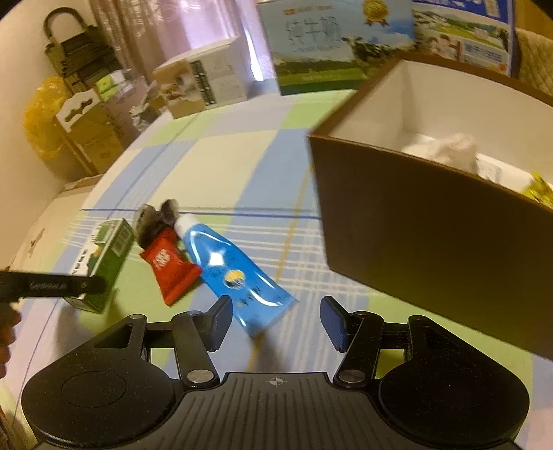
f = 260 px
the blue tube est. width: 4 centimetres.
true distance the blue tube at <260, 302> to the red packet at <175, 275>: 8 centimetres.
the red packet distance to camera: 21 centimetres.
